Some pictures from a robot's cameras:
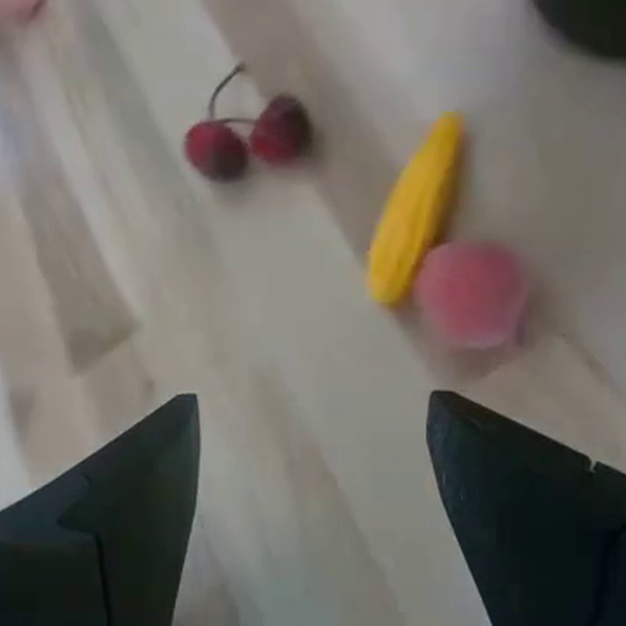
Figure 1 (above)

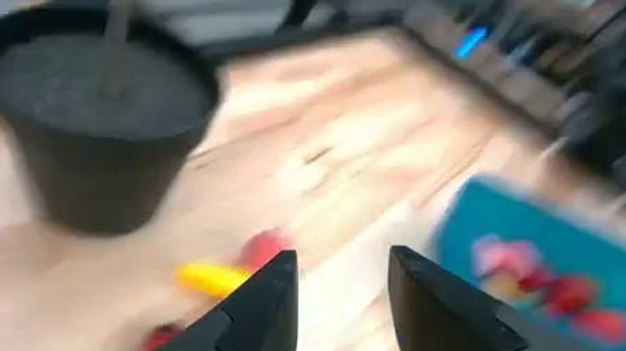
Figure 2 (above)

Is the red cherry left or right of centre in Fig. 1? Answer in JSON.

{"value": "left"}

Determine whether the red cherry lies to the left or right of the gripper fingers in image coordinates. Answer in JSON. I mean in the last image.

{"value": "right"}

